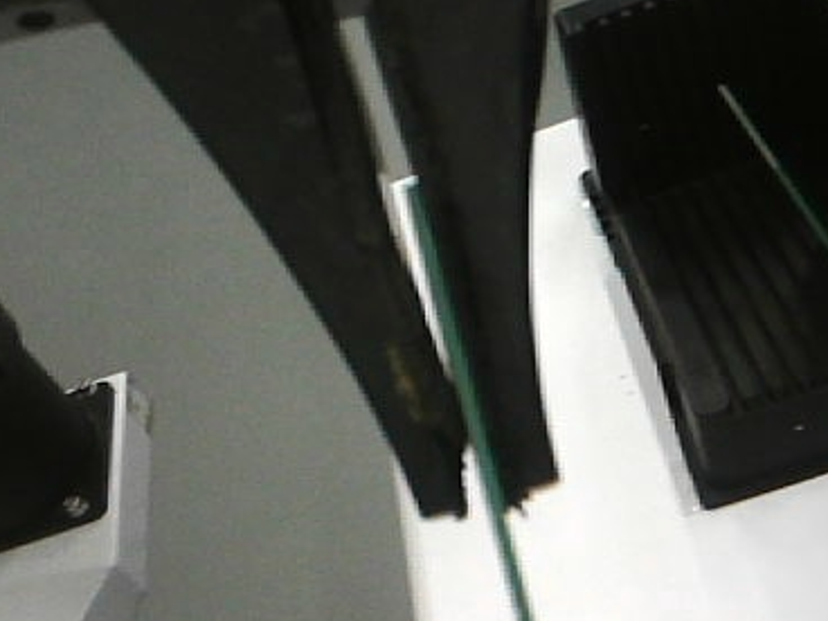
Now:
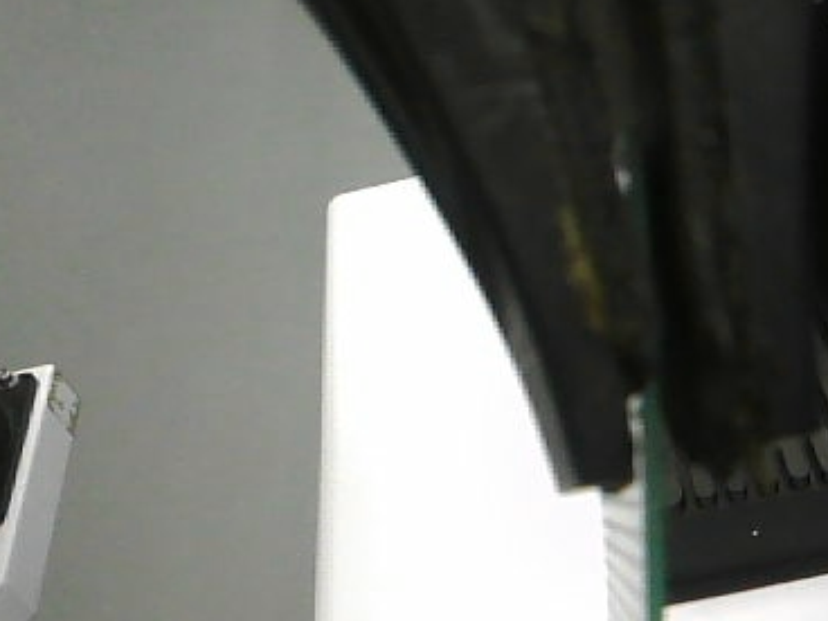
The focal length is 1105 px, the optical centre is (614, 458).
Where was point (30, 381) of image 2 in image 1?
[107, 389]
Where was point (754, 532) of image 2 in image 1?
[798, 427]
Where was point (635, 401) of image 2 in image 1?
moved
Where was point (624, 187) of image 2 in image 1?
moved
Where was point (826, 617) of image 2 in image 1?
out of view
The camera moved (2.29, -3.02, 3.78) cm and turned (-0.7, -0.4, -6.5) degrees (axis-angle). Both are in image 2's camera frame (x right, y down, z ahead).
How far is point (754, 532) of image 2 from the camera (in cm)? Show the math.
Match in image 1: (798, 427)
Lens distortion: small
Corrected for the turn = (798, 427) rotated by (0.7, 0.4, 6.5) degrees = (809, 435)
Shift in y = 435 - 532 = -97 px
Pixels from centre = 435 - 458 = -23 px
Depth = (focal length * move down - pixels from centre * move ahead) / shift = (1105 * (-3.02) - (-23) * 3.78) / (-97) = (-3337.1 - (-86.94)) / (-97) = -3250.16 / (-97) = 33.5 cm
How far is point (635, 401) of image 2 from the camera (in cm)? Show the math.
Match in image 1: it moved, so can't triangulate
Depth ~ 8.6 cm
